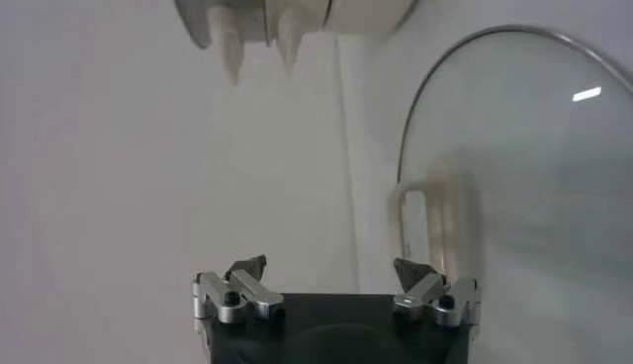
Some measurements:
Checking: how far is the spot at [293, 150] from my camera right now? The depth is 64.4cm.
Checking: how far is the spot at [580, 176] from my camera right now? The depth is 17.4cm.
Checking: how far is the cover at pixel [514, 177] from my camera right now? The depth is 21.9cm.
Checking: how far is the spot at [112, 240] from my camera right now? The depth is 61.4cm.
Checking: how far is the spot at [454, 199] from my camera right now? The depth is 28.9cm.
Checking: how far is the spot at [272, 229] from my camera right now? The depth is 64.2cm.
